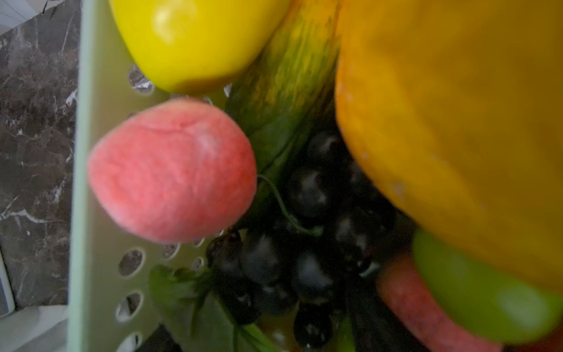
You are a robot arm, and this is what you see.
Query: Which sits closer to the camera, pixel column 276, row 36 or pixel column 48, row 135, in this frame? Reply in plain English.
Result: Of pixel column 276, row 36 and pixel column 48, row 135, nearest the camera position is pixel column 276, row 36.
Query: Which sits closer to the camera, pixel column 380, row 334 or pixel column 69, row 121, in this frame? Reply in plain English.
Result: Of pixel column 380, row 334 and pixel column 69, row 121, nearest the camera position is pixel column 380, row 334.
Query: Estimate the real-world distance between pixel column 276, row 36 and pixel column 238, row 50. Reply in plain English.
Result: A straight line from pixel column 276, row 36 to pixel column 238, row 50 would be 1.6 centimetres long.
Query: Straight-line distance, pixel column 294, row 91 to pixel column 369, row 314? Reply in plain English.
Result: distance from pixel column 294, row 91 to pixel column 369, row 314 is roughly 7.6 centimetres
